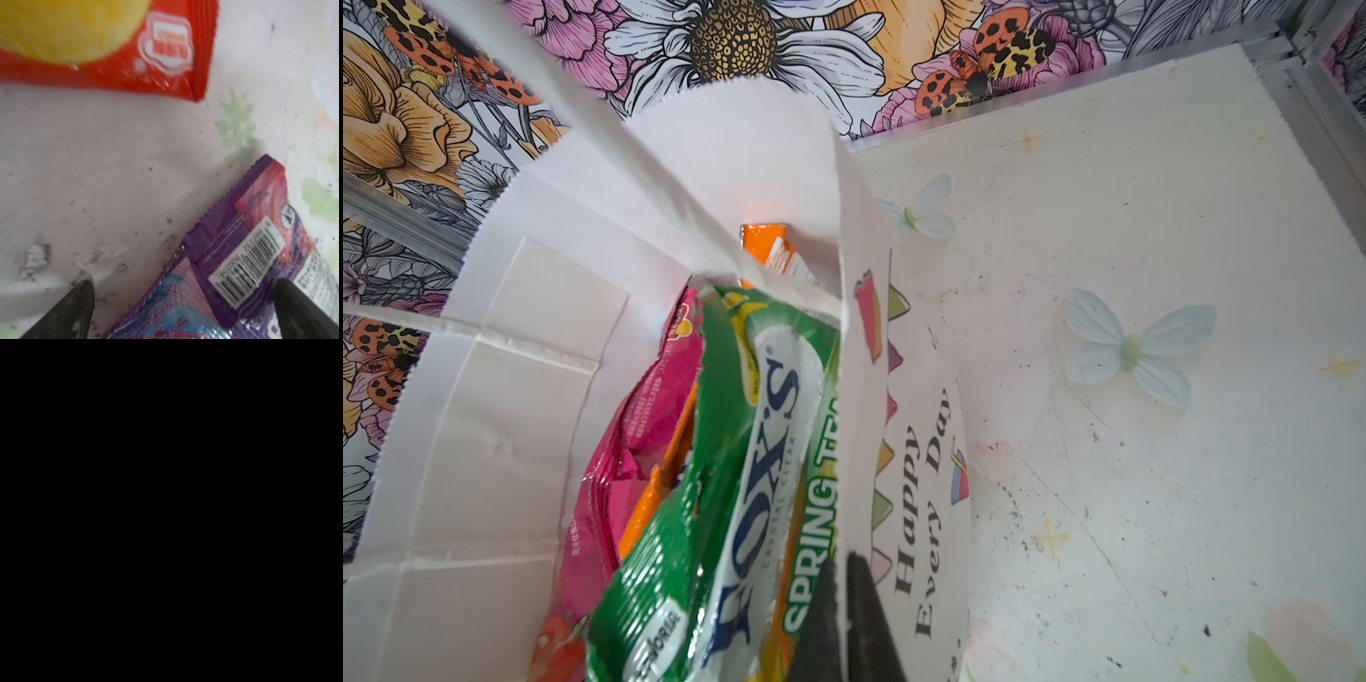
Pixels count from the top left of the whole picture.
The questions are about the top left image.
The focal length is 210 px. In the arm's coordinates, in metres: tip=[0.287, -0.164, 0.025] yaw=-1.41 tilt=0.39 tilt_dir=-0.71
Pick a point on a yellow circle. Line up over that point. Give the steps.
Yellow circle: pixel (59, 47)
Going straight down, the gripper lands at: (184, 294)
Offset right in the picture ≈ -0.039 m
Offset up in the picture ≈ 0.091 m
Picture right, in the arm's axes = (cos(yaw), sin(yaw)) = (cos(-1.41), sin(-1.41)) = (0.160, -0.987)
Picture up, in the arm's axes = (-sin(yaw), cos(yaw)) = (0.987, 0.160)
Move = offset right × picture right + offset up × picture up = -0.039 × (0.160, -0.987) + 0.091 × (0.987, 0.160) = (0.084, 0.053) m
Target = tip + move = (0.287, -0.164) + (0.084, 0.053) = (0.371, -0.111) m
Distance to move = √(0.084² + 0.053²) = 0.099 m
Lined up already (within 0.02 m)? 0.099 ≥ 0.02, so no
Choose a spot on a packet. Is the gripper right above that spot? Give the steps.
Packet: pixel (248, 268)
Going straight down, the gripper lands at: (184, 294)
Offset right in the picture ≈ 0.026 m
Offset up in the picture ≈ 0.013 m
Picture right, in the arm's axes = (cos(yaw), sin(yaw)) = (cos(-1.41), sin(-1.41)) = (0.160, -0.987)
Picture up, in the arm's axes = (-sin(yaw), cos(yaw)) = (0.987, 0.160)
Move = offset right × picture right + offset up × picture up = 0.026 × (0.160, -0.987) + 0.013 × (0.987, 0.160) = (0.017, -0.024) m
Target = tip + move = (0.287, -0.164) + (0.017, -0.024) = (0.304, -0.188) m
Distance to move = √(0.017² + (-0.024)²) = 0.029 m
Lined up (within 0.02 m)? 0.029 ≥ 0.02, so no
